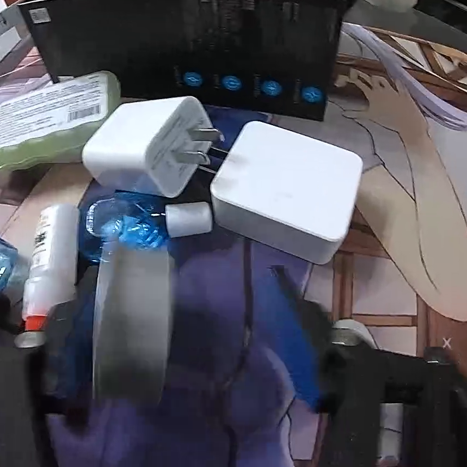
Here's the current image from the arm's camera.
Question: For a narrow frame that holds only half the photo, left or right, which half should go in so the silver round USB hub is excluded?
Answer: right

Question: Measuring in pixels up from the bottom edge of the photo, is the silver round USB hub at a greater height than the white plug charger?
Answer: no

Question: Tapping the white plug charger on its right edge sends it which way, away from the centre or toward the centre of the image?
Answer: away from the centre

